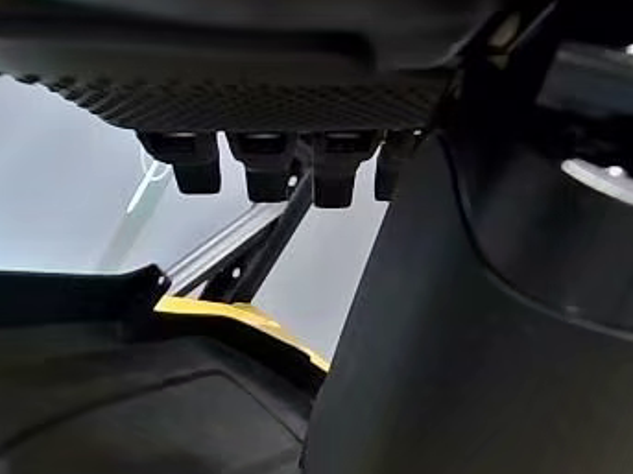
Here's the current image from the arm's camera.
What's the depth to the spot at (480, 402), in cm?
6.8 centimeters
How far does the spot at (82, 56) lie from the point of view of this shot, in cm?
6.4 centimeters
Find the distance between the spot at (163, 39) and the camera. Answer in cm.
6.0 centimeters
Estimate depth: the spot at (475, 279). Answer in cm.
6.4 centimeters
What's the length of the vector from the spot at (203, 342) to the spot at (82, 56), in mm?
352 millimeters
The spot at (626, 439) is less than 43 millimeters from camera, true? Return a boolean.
false
